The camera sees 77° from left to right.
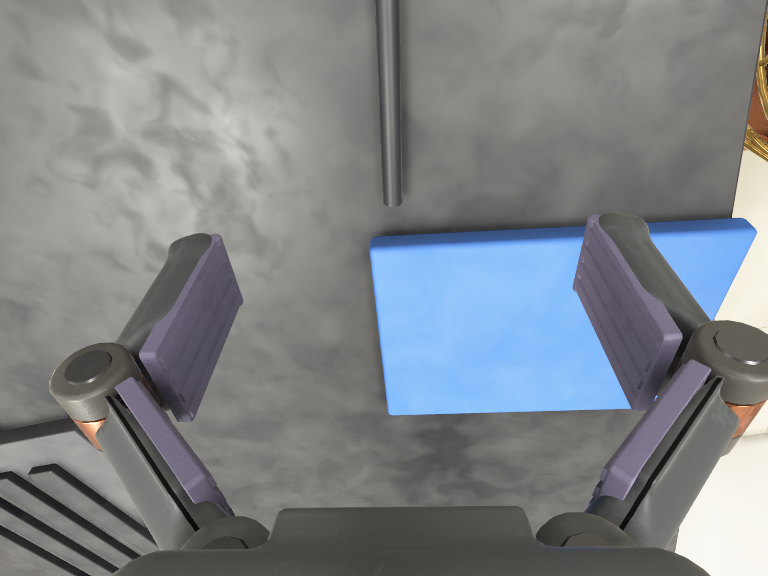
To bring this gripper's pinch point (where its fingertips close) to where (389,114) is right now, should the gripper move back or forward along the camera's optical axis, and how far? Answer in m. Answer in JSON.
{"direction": "forward", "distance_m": 0.124}

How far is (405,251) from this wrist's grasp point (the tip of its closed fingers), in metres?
0.17

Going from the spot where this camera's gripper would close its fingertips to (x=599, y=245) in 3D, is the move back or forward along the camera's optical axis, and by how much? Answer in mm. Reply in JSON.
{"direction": "back", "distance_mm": 18}

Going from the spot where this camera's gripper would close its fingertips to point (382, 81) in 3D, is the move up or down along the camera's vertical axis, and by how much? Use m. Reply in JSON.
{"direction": "up", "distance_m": 0.098}

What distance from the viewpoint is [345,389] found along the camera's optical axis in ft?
1.41

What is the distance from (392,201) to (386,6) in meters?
0.10

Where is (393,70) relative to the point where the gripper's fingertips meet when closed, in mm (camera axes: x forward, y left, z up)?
(110, 0, 102)

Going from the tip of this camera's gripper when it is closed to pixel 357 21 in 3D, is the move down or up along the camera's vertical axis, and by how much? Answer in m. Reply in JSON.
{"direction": "up", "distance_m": 0.125}

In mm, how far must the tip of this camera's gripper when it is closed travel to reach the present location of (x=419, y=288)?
195

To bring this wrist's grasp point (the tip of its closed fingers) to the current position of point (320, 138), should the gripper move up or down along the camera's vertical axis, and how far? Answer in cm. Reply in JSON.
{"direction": "up", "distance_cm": 7.8}

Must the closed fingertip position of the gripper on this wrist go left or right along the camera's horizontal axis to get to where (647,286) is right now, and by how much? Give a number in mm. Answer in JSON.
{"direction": "right", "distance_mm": 50}

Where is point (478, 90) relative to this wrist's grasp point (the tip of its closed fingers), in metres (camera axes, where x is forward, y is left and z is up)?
(0.126, -0.046, 0.098)

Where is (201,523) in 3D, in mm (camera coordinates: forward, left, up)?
(77, 29, -38)

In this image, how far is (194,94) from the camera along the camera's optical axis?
0.27m

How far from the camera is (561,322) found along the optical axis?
34.7 cm

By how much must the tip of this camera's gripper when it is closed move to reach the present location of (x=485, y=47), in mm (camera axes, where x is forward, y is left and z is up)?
(112, -47, 115)

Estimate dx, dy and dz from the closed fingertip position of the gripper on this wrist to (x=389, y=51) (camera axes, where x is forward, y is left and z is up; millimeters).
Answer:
(104, 2, 109)

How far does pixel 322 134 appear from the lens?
0.28m
